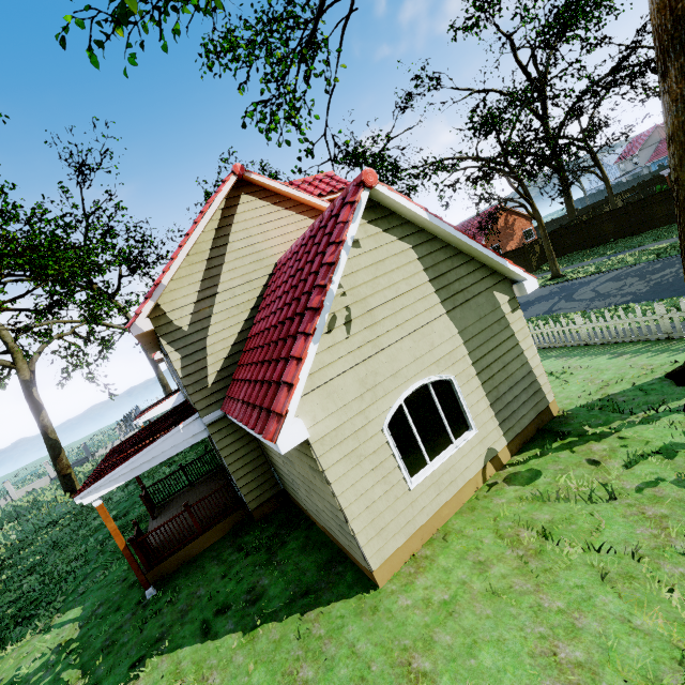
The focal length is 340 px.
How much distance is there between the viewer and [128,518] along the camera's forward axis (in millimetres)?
14734

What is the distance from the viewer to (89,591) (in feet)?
33.6

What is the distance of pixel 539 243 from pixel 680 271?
51.3 feet

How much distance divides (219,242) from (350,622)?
31.0 ft

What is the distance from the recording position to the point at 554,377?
10.2 m

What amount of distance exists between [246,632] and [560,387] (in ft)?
30.8

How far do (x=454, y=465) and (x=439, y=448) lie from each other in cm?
48

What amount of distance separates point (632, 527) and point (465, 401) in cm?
305

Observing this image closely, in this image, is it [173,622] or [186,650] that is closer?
[186,650]

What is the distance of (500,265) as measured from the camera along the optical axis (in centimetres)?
768

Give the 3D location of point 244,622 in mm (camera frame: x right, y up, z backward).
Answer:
(-1863, -5324, -6516)

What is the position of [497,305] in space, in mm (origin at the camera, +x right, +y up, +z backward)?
(3519, 840, -7793)

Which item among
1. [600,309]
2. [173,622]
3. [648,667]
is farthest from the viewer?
[600,309]

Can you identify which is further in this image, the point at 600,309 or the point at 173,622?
the point at 600,309

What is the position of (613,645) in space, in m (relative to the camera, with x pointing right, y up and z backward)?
(3.03, -3.39, -3.83)

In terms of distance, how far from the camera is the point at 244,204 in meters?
10.5

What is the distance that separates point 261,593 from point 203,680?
1.54 metres

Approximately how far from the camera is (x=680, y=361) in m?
8.37

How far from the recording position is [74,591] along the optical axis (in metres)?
10.6

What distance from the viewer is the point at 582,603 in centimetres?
435

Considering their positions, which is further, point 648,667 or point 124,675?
point 124,675

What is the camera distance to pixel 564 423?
314 inches

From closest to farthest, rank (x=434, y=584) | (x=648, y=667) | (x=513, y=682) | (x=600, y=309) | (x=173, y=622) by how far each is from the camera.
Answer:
(x=648, y=667) < (x=513, y=682) < (x=434, y=584) < (x=173, y=622) < (x=600, y=309)
